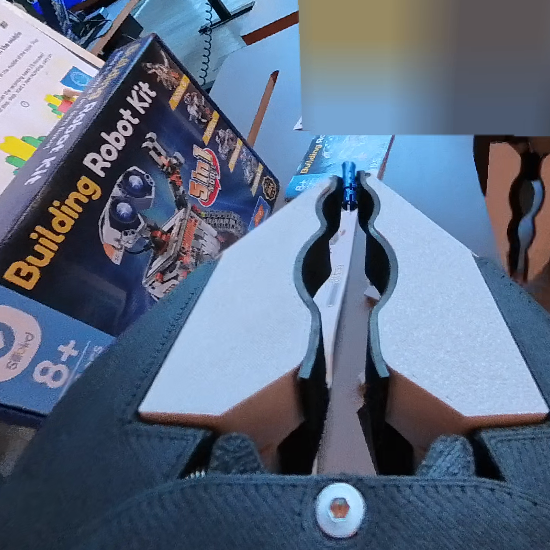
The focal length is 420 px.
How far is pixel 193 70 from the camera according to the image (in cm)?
315.1

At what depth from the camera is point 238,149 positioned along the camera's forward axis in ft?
1.575

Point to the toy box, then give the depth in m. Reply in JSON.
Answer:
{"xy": [105, 220], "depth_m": 0.350}

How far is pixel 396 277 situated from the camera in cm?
8.8

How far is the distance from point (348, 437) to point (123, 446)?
0.970 ft

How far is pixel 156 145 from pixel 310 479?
37.7 cm

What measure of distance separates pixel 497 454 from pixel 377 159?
444 mm

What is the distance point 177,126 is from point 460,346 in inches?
15.39

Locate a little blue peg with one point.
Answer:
[348, 183]

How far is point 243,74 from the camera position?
2.620ft

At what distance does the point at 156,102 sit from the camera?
39.0cm

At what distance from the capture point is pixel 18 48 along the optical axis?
452 millimetres

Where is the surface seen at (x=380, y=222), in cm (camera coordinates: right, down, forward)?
(2.7, -1.4, 10.3)

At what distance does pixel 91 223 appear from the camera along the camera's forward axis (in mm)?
341

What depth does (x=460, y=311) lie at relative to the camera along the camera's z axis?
0.257 feet

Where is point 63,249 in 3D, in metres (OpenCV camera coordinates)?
(-0.141, -0.023, 0.325)
